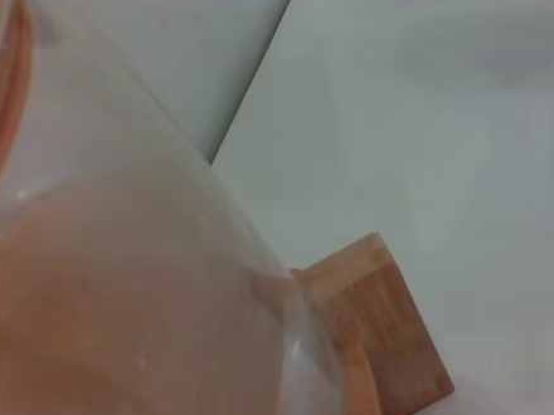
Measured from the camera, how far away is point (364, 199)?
1.360 feet

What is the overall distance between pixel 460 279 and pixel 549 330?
0.048m

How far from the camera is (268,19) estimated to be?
50.2 cm

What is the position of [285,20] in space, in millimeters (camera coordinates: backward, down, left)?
(-501, -123, -5)

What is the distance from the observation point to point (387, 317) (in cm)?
26.9

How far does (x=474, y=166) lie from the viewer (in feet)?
1.314

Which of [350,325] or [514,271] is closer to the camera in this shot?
[350,325]

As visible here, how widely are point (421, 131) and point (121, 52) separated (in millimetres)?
166

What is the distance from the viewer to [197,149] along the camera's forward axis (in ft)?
1.516

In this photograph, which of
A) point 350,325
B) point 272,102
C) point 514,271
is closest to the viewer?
point 350,325

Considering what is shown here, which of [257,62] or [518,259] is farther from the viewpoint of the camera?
[257,62]

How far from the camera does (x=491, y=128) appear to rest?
0.408m

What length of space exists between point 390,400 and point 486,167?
0.140 meters

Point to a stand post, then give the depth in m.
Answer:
(379,328), 0.273 m

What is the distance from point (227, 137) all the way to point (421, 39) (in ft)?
0.429

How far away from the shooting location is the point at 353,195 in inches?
16.48

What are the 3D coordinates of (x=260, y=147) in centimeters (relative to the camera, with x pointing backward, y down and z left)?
(-45.7, -3.6, 1.0)

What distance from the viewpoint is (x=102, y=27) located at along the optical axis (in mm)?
383

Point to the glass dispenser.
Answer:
[100, 328]
